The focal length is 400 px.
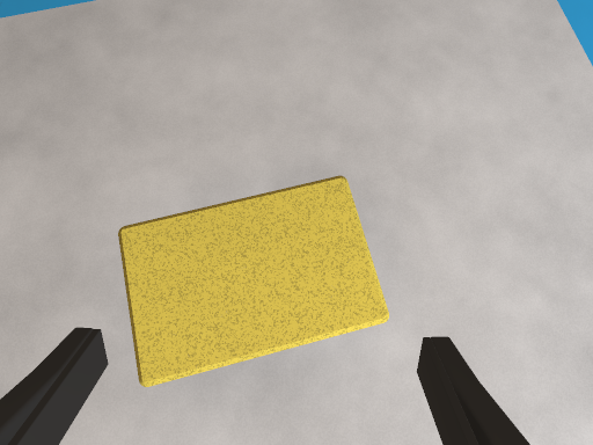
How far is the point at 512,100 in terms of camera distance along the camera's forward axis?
228 millimetres

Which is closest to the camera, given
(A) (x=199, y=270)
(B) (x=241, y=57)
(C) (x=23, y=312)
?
(A) (x=199, y=270)

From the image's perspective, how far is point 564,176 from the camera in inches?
8.48

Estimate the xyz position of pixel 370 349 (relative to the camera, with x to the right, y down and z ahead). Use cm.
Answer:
(3.5, 6.0, 18.9)

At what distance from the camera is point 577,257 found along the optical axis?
0.666 ft

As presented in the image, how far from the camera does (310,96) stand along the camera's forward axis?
0.740 ft

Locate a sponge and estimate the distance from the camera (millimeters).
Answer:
(247, 279), 163 millimeters

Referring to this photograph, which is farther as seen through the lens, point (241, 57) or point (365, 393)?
point (241, 57)

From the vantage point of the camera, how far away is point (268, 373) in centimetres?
18.5

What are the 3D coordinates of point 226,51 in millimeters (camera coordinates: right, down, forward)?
(-41, -100, 233)

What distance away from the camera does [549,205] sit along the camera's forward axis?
21.1cm

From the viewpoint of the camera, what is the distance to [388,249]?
20.2 cm

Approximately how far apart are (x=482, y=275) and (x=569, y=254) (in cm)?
4.8

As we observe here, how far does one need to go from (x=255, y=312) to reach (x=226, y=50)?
158mm

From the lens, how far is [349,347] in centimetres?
18.9

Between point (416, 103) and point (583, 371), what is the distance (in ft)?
0.520

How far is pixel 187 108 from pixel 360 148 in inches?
3.92

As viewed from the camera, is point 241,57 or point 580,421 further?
point 241,57
